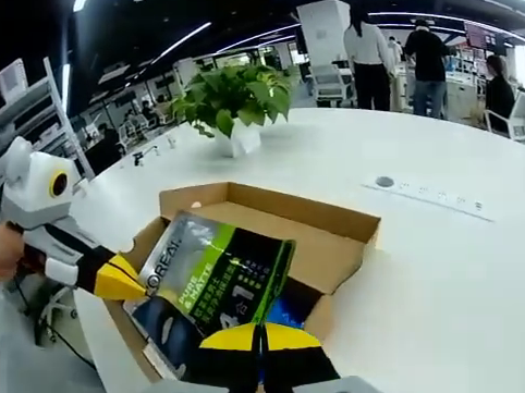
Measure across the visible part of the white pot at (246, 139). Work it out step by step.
Real size ≈ 14.6 cm
Edge pixels: (218, 146), (260, 130)
Size in pixels = √((260 − 218)² + (146 − 130)²) = 45 px
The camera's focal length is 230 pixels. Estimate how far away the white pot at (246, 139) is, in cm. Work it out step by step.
Depth = focal length × real size ÷ size in pixels = 230 × 14.6 ÷ 45 = 74.6 cm
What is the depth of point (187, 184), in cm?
65.1
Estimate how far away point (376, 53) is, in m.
1.54
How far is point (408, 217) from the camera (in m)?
0.33
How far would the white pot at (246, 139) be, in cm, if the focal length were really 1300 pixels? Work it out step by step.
Depth = focal length × real size ÷ size in pixels = 1300 × 14.6 ÷ 45 = 421.8 cm
